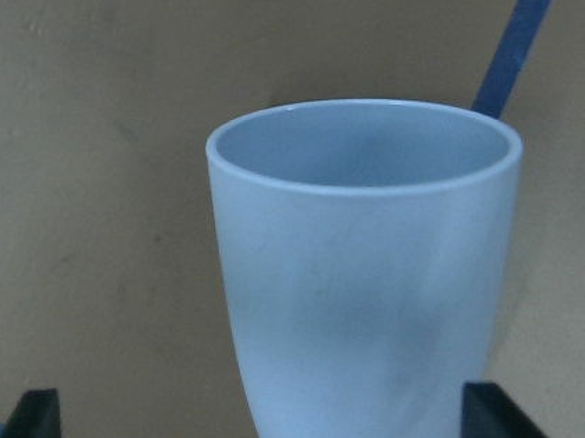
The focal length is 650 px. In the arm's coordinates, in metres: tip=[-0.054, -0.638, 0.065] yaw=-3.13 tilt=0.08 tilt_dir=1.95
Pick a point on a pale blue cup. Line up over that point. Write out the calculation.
Pale blue cup: pixel (365, 209)
Spot straight below the gripper: (251, 374)
Gap right in the picture ≈ 0.024 m
Gap up in the picture ≈ 0.051 m
Picture right, in the arm's axes = (cos(yaw), sin(yaw)) = (cos(-3.13), sin(-3.13)) = (-1.000, -0.012)
Picture up, in the arm's axes = (-sin(yaw), cos(yaw)) = (0.012, -1.000)
Move = gap right * picture right + gap up * picture up = 0.024 * (-1.000, -0.012) + 0.051 * (0.012, -1.000) = (-0.023, -0.051) m
Goal = tip + move = (-0.054, -0.638) + (-0.023, -0.051) = (-0.077, -0.689) m
Length of the move = sqrt((-0.023)^2 + (-0.051)^2) = 0.056 m
Lined up already (within 0.02 m)? 0.056 >= 0.02, so no
